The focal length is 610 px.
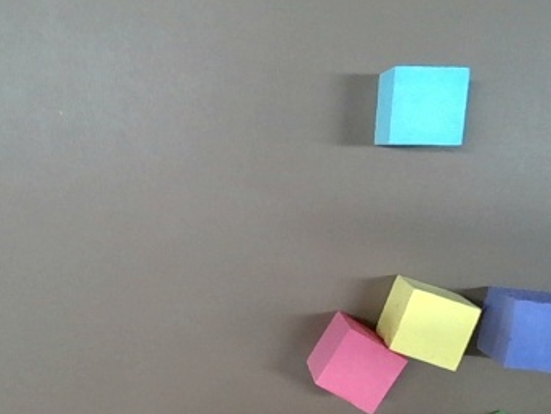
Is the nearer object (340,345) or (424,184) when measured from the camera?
(340,345)

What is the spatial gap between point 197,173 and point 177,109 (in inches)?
2.37

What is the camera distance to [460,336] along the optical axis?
1.757ft

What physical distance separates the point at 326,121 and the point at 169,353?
263 mm

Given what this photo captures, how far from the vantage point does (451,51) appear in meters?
0.569

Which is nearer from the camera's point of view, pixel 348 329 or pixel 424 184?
pixel 348 329

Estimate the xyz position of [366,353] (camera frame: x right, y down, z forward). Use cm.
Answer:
(7.9, 12.8, 53.0)

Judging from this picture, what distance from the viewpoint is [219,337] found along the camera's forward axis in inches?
22.82

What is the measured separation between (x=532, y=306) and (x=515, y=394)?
0.123 m

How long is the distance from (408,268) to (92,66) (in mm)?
344

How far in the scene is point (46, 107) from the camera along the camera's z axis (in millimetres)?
549

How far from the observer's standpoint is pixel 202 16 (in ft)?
1.811

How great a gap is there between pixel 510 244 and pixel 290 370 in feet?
0.787

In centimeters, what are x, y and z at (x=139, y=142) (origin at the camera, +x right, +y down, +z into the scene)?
(-12.4, -5.8, 55.8)

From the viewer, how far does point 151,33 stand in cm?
55.0

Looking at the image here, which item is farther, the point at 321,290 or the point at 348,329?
the point at 321,290

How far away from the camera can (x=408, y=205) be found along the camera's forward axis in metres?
0.580

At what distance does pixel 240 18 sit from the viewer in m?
0.554

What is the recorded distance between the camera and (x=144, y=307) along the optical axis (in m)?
0.571

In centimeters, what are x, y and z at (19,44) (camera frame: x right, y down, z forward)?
(-22.7, -14.3, 54.3)

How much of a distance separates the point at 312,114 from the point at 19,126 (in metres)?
0.266
